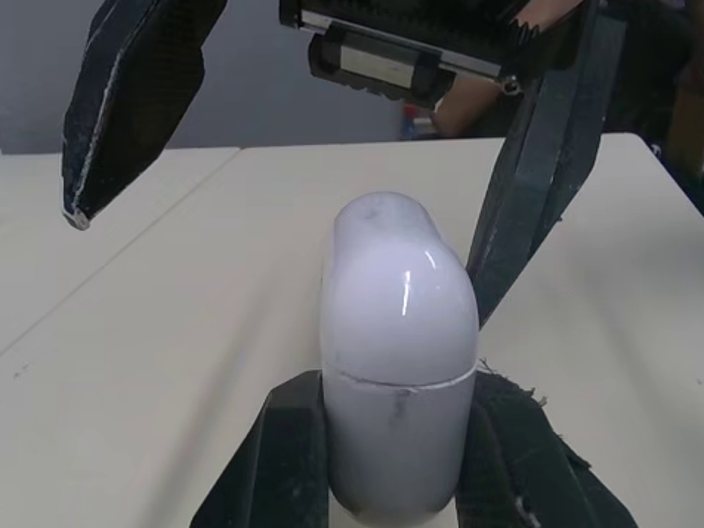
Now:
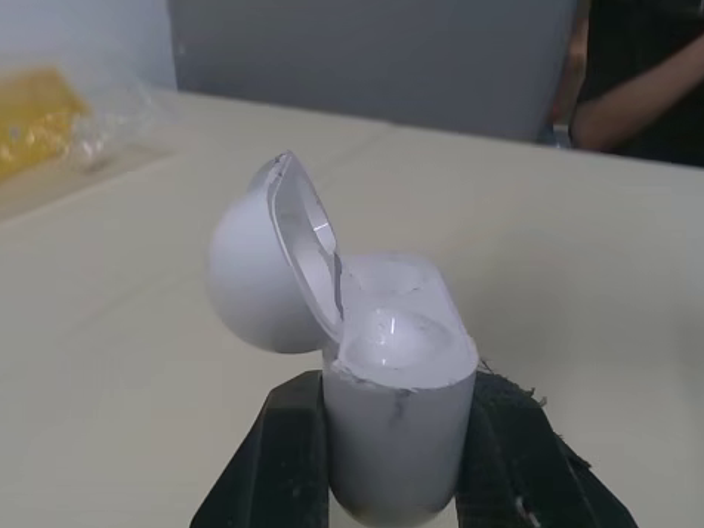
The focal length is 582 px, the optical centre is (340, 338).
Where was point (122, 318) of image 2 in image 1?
out of view
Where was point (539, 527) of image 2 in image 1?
on the gripper
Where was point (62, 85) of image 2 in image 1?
out of view
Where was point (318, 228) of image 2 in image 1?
moved
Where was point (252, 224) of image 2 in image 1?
moved
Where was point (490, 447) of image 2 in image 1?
on the gripper
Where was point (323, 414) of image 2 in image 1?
on the gripper
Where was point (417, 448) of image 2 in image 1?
on the gripper
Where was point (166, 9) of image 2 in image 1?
out of view
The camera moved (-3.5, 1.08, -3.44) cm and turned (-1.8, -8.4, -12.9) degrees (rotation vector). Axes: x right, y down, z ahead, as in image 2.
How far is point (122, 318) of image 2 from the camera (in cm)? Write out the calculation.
In image 1: out of view, so can't triangulate
Estimated depth: about 32.2 cm
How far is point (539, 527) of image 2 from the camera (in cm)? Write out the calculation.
In image 1: it moves with the camera, so can't triangulate
Estimated depth: about 6.2 cm
